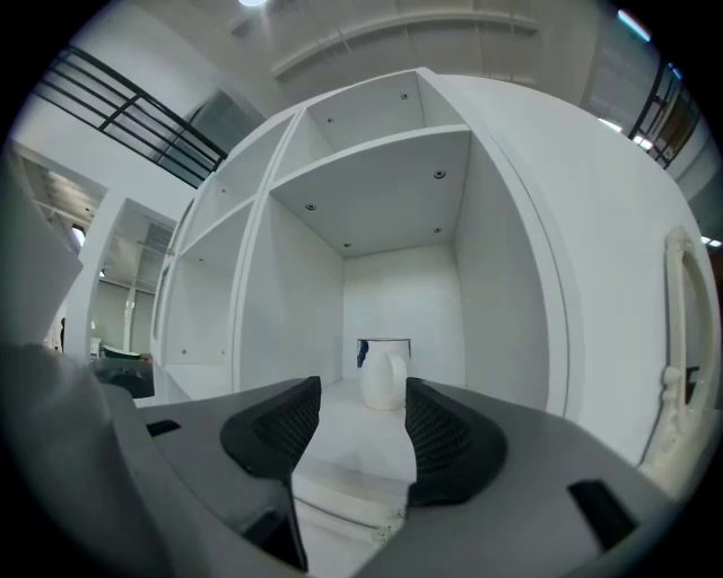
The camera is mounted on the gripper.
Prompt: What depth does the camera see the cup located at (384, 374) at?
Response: About 189mm from the camera.

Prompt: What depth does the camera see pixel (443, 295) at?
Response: About 317mm from the camera.

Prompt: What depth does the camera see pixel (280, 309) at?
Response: About 214mm from the camera.

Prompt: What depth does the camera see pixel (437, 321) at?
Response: About 310mm from the camera.

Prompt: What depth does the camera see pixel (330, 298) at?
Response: About 337mm from the camera.

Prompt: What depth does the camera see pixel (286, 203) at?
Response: About 225mm from the camera.

